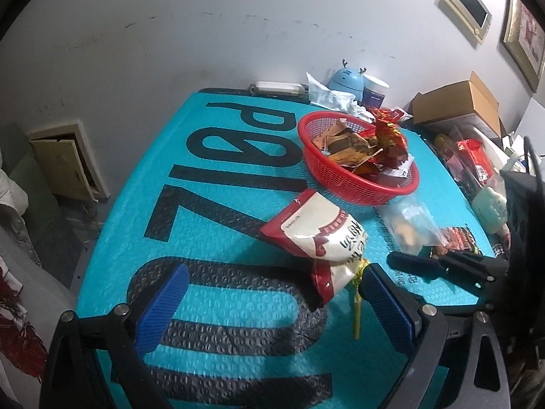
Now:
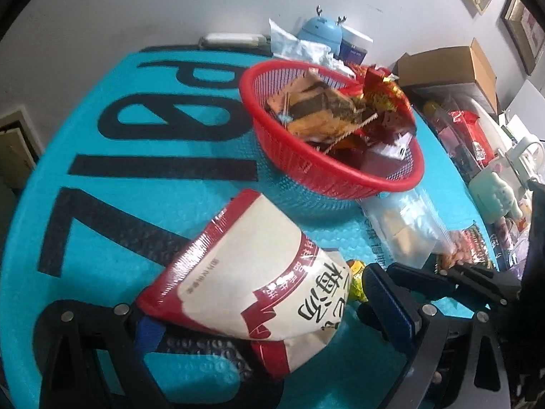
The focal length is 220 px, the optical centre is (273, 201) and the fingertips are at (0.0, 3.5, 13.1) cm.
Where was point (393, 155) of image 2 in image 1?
[397, 175]
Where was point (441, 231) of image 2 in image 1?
[433, 228]
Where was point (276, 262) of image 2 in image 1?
[328, 218]
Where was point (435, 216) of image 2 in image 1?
[431, 217]
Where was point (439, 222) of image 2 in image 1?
[433, 221]
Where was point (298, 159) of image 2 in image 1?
[335, 177]
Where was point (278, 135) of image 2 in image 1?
[323, 160]
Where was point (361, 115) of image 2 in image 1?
[372, 149]
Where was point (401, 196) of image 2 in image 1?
[403, 202]
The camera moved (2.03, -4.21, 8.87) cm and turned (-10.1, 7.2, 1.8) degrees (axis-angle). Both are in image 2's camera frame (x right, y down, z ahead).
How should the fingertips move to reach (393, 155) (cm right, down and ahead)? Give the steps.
In image 1: (397, 175)
Lens distortion: too large to triangulate
Depth by eye ≈ 17.0 cm
Right of the camera ≈ 10.5 cm
Down from the camera ≈ -4.0 cm
Offset = (right, down, depth) - fingertips = (10.5, -4.0, 17.0) - (0.0, 3.5, 13.1) = (10.5, -7.5, 3.9) cm
Between the fingers? no
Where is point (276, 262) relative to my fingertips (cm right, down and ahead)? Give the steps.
In image 1: (328, 218)
Lens distortion: small
Corrected for the turn = (328, 218) rotated by (10.1, -7.2, -1.8) degrees = (299, 178)
Shift in y = 178 - 262 = -84 px
Pixels from centre = 178 - 201 = -23 px
Depth = (focal length × move down - pixels from centre × move ahead) / shift = (220 × (-4.21) - (-23) × 8.87) / (-84) = (-926.2 - (-204.01)) / (-84) = -722.19 / (-84) = 8.6 cm
Right of the camera = (x - centre x) × depth / focal length = (276 - 273) × 8.6 / 220 = 0.1 cm
Down from the camera = (y - centre y) × depth / focal length = (262 - 201) × 8.6 / 220 = 2.4 cm
Offset = (right, down, depth) - fingertips = (0.1, 2.4, 8.6) - (0.0, 3.5, 13.1) = (0.1, -1.1, -4.5) cm
Between the fingers? no
